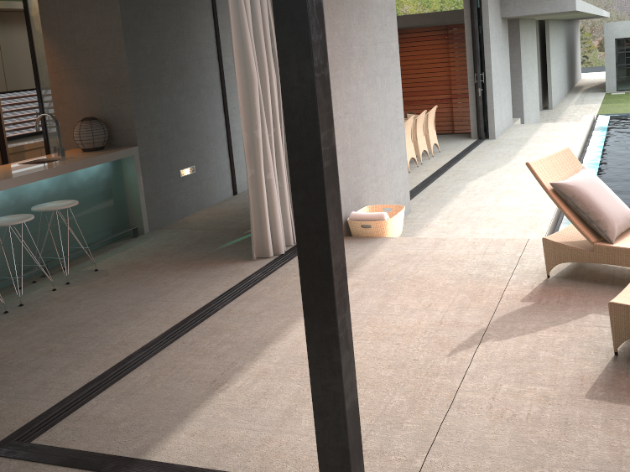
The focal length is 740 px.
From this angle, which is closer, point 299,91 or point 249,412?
point 299,91

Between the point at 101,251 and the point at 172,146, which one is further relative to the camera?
the point at 172,146

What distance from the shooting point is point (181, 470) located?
10.7 ft

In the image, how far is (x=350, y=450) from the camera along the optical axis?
2.63m

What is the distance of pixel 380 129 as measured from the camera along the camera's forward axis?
7821mm

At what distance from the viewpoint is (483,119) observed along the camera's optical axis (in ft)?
46.9

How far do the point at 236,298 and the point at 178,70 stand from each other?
3.63 meters

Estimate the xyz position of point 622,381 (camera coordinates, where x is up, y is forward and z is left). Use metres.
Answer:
(-0.71, 3.66, -1.51)

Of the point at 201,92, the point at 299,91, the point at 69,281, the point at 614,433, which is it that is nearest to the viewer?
the point at 299,91

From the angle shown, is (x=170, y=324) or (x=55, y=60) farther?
(x=55, y=60)

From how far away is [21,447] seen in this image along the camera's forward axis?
11.9 feet

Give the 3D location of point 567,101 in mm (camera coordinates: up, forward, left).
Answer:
(4898, 26491, -9252)

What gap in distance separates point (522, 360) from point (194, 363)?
1.85m

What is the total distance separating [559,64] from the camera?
26.6 meters

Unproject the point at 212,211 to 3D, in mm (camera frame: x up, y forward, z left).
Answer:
(281, 8472, 1158)

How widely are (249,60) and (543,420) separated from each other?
12.4 ft

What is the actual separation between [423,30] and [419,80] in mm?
1301

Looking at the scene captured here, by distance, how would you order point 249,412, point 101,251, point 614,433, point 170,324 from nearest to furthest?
point 614,433 < point 249,412 < point 170,324 < point 101,251

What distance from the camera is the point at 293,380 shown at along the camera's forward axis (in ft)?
13.3

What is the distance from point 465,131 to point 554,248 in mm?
14195

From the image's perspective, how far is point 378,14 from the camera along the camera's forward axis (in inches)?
305

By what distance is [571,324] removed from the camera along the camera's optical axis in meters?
4.39

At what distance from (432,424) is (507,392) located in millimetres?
463
